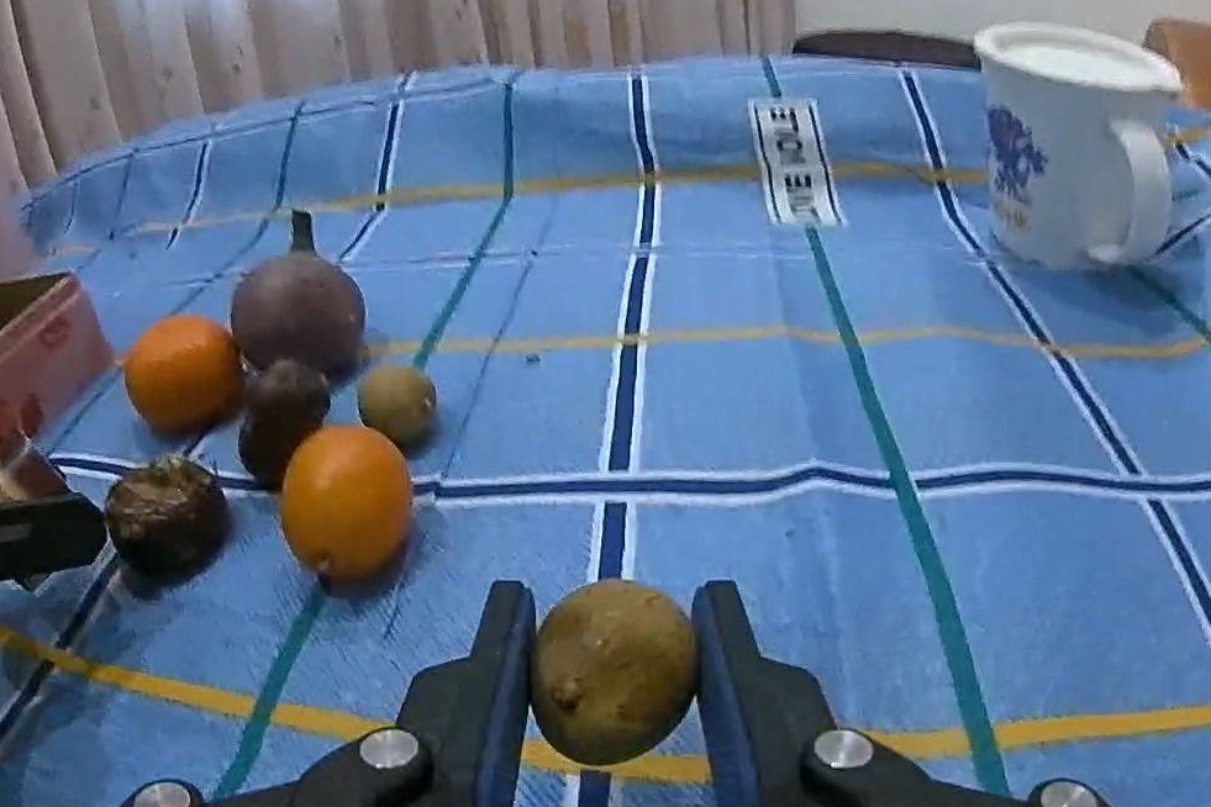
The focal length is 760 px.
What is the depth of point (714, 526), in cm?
18.6
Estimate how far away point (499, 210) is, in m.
0.389
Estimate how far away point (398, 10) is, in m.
1.296
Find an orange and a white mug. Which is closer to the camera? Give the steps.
Orange: pixel (347, 485), depth: about 17.5 cm
White mug: pixel (1080, 190), depth: about 26.6 cm
Depths: 17.5 < 26.6
Closer: orange
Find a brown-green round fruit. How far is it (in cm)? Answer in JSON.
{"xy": [614, 669], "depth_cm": 10.3}
